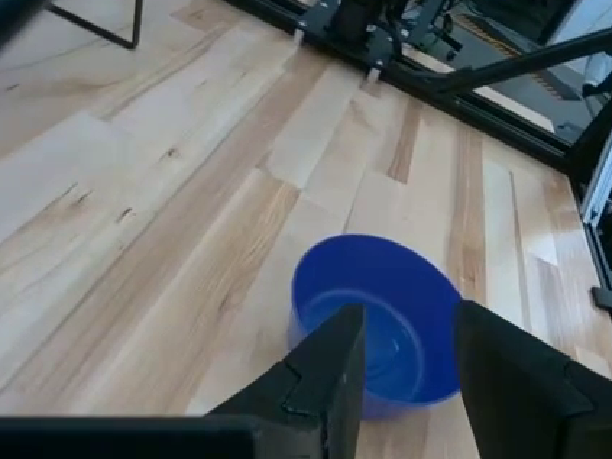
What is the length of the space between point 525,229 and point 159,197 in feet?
1.225

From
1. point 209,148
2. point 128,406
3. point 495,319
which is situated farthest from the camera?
point 209,148

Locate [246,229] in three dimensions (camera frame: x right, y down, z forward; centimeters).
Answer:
(-4.2, 0.0, 35.3)

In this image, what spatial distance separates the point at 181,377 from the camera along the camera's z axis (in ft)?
0.846

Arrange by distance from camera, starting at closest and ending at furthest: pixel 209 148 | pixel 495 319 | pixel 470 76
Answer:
pixel 495 319
pixel 209 148
pixel 470 76

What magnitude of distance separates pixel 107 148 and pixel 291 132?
168mm

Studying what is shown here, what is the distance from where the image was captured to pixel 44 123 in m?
0.363

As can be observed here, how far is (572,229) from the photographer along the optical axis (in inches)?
20.83

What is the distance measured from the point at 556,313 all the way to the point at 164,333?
33.3 centimetres

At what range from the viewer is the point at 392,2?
0.597m

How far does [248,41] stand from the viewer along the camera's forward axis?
57.6cm

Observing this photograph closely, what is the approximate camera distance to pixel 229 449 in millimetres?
36

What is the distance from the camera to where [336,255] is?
325 mm

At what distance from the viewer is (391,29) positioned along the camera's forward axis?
62.9cm

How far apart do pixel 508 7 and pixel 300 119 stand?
3678 mm

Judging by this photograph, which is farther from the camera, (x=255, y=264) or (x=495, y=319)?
(x=255, y=264)

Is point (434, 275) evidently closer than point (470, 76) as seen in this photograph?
Yes

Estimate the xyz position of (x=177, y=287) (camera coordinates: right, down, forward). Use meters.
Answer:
(-0.077, 0.036, 0.298)

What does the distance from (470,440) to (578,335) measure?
0.181m

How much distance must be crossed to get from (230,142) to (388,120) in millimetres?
220

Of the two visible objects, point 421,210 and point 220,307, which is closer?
point 220,307

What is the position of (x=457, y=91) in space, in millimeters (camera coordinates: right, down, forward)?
(207, -188, 622)

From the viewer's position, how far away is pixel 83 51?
44.5 cm
